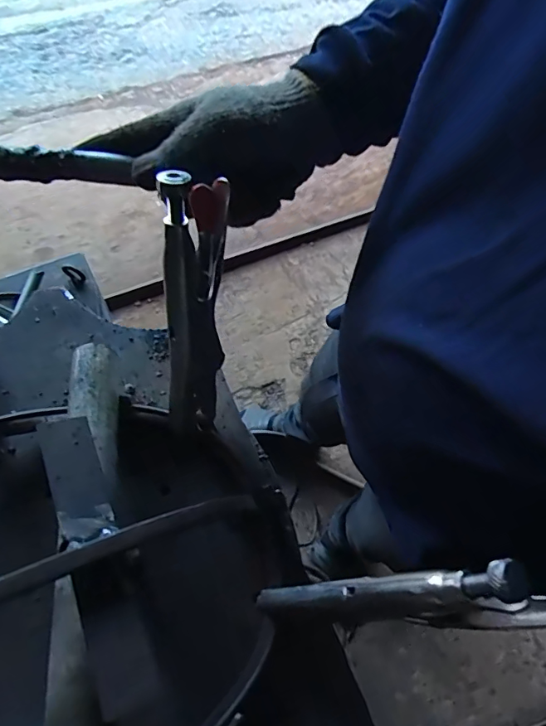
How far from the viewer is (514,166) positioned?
0.205 metres

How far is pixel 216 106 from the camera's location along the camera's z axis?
29.4cm

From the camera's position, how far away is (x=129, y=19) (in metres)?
2.305

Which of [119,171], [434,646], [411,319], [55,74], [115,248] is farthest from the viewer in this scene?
[55,74]

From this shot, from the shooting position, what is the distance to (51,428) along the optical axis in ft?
0.860

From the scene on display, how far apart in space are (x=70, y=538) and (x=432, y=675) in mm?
1051

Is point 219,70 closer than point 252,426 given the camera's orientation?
No

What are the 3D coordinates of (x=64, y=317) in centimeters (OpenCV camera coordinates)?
(-17.1, -3.8, 39.8)

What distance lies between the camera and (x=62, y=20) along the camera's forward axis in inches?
88.82

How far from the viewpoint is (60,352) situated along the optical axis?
0.388 meters

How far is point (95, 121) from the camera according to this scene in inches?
76.27

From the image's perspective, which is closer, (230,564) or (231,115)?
(231,115)

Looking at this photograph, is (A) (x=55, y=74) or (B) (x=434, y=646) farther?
(A) (x=55, y=74)

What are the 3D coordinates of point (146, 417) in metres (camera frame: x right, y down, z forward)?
(-0.093, 0.040, 0.357)

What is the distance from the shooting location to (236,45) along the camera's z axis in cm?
231.5

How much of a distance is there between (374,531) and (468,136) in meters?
0.496

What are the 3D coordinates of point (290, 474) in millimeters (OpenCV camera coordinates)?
(41, 262, 1135)

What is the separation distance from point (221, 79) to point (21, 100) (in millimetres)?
828

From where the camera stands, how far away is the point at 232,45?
7.575ft

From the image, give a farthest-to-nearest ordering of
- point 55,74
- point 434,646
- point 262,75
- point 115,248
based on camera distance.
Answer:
point 262,75 > point 55,74 > point 115,248 > point 434,646

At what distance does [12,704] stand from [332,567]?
36.19 inches

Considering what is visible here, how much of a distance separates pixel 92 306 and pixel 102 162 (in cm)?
46.4

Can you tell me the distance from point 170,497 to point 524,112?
1.004 ft
